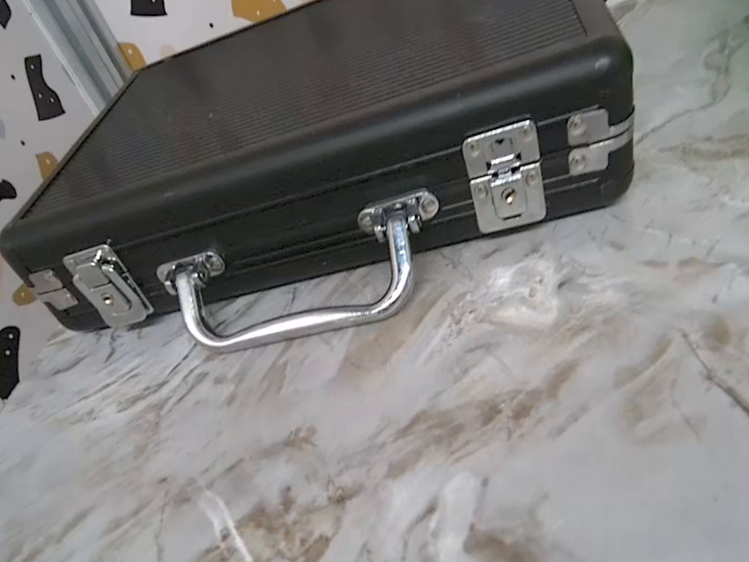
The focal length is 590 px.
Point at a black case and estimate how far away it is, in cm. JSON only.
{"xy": [322, 113], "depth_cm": 25.7}
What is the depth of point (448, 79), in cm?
23.7
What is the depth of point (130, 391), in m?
0.282
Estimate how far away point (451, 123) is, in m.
0.230
